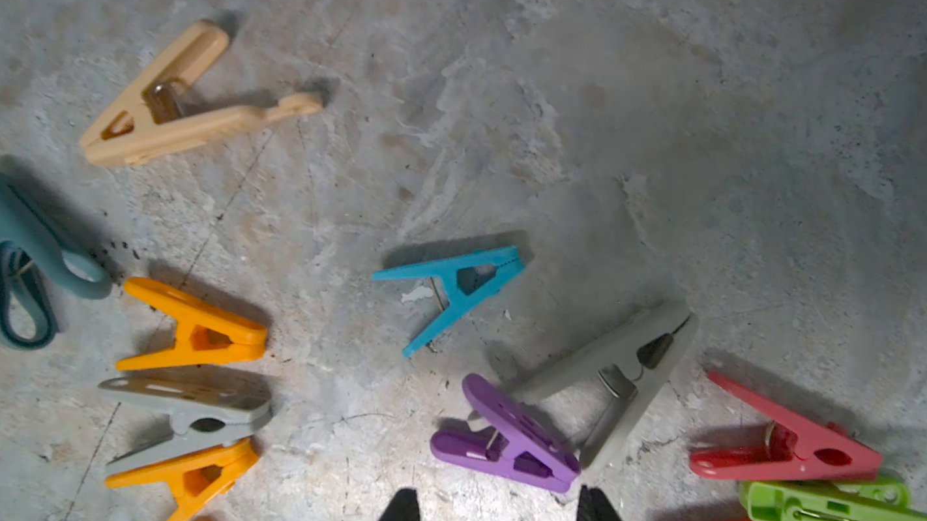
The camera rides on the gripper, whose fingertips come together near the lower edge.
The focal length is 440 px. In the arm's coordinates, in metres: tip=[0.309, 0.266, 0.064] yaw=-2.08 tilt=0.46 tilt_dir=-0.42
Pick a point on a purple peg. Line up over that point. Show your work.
Purple peg: pixel (511, 451)
Spot straight below the gripper: (493, 436)
Gap right in the image ≈ 0.005 m
Gap up in the image ≈ -0.005 m
Image right, in the arm's axes = (cos(yaw), sin(yaw)) = (cos(-2.08), sin(-2.08)) = (-0.487, -0.873)
Image up, in the arm's axes = (-sin(yaw), cos(yaw)) = (0.873, -0.487)
Move = gap right · image right + gap up · image up = 0.005 · (-0.487, -0.873) + (-0.005) · (0.873, -0.487) = (-0.007, -0.002) m
Goal = tip + move = (0.309, 0.266) + (-0.007, -0.002) = (0.302, 0.264) m
Length of the move = √((-0.007)² + (-0.002)²) = 0.007 m
Lined up before moving (within 0.02 m)? 0.007 < 0.02, so yes
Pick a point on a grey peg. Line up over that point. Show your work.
Grey peg: pixel (212, 418)
Spot straight below the gripper: (493, 436)
Gap right in the image ≈ -0.095 m
Gap up in the image ≈ 0.002 m
Image right, in the arm's axes = (cos(yaw), sin(yaw)) = (cos(-2.08), sin(-2.08)) = (-0.487, -0.873)
Image up, in the arm's axes = (-sin(yaw), cos(yaw)) = (0.873, -0.487)
Move = gap right · image right + gap up · image up = -0.095 · (-0.487, -0.873) + 0.002 · (0.873, -0.487) = (0.048, 0.082) m
Goal = tip + move = (0.309, 0.266) + (0.048, 0.082) = (0.357, 0.348) m
Length of the move = √(0.048² + 0.082²) = 0.095 m
Lined up before moving (within 0.02 m)? 0.095 ≥ 0.02, so no
